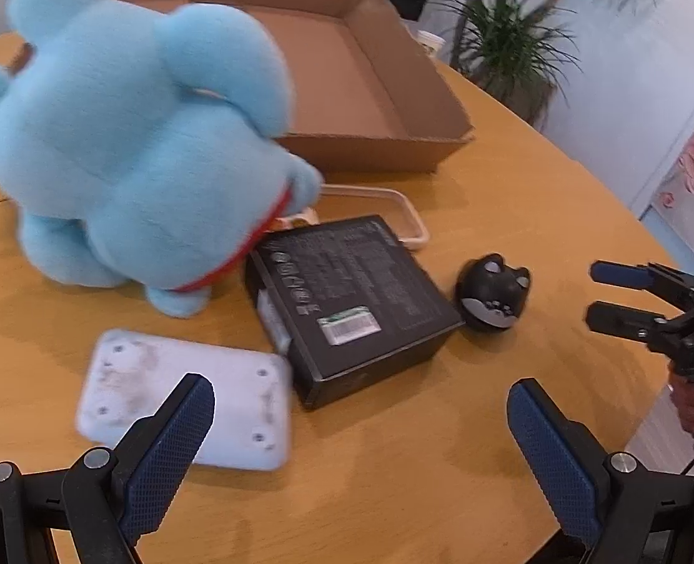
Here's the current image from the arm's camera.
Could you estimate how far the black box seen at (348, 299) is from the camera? Somewhere near 23.8 cm.
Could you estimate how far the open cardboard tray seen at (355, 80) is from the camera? Somewhere near 49.7 cm.
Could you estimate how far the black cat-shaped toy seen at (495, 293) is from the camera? Somewhere near 28.7 cm.
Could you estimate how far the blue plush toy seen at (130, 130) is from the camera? Somewhere near 15.3 cm.
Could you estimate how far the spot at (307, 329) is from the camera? Somewhere near 21.6 cm.
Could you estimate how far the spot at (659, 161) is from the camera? Somewhere near 139.2 cm.
